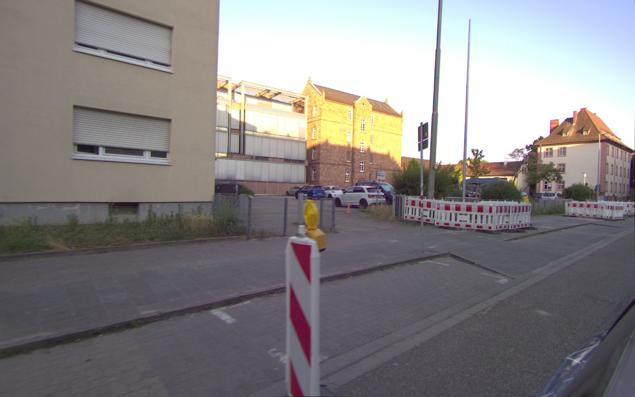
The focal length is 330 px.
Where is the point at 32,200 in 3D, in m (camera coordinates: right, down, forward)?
(-7.13, 0.14, 8.35)

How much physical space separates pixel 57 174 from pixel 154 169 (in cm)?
237

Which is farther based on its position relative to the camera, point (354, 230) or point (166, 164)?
point (354, 230)

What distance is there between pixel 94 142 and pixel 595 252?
46.3 ft

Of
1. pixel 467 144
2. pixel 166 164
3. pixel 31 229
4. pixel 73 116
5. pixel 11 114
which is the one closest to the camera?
pixel 31 229

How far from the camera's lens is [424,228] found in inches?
501

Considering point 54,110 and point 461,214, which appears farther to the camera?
point 461,214

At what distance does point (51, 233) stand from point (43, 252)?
3.99ft

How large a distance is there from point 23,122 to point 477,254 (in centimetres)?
1162

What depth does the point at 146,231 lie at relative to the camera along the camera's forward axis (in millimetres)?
7936

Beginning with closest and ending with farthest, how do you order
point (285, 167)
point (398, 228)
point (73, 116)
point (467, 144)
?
point (73, 116) → point (398, 228) → point (467, 144) → point (285, 167)

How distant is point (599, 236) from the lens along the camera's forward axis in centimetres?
1259

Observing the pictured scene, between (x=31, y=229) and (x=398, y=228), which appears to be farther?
(x=398, y=228)

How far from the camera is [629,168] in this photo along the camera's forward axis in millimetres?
70067

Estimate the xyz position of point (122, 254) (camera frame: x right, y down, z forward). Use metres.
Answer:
(-3.75, 1.14, 6.45)

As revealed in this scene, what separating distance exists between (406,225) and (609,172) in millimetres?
67906

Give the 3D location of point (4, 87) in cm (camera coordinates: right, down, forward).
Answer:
(-747, -249, 794)

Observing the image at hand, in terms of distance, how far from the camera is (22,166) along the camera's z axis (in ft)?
26.9

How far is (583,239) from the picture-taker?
11.3 meters

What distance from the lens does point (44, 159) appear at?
8449 millimetres

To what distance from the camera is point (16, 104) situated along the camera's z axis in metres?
8.07

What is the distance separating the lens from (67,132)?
28.5 feet

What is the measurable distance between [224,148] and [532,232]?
4282cm
